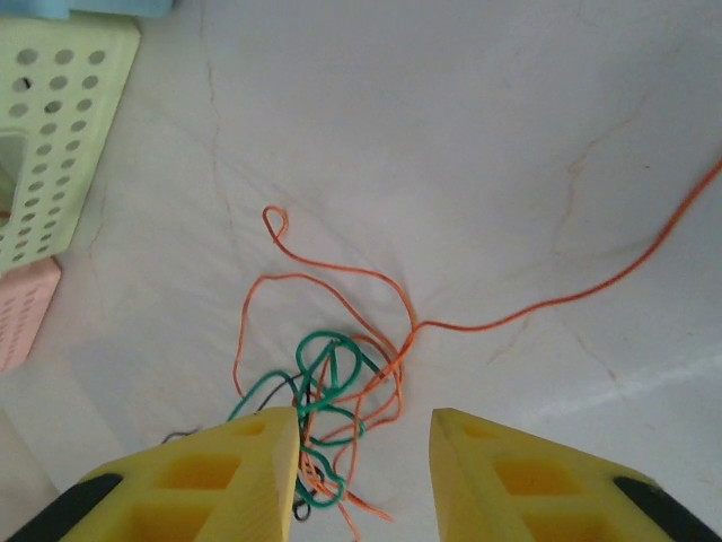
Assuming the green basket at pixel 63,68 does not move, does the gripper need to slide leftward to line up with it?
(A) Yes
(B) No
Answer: A
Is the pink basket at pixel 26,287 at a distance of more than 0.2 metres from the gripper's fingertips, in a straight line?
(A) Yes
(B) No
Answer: A
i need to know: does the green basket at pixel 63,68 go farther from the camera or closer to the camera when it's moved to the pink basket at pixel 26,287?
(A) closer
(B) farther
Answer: B
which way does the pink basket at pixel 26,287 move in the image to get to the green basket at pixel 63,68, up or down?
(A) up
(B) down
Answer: A
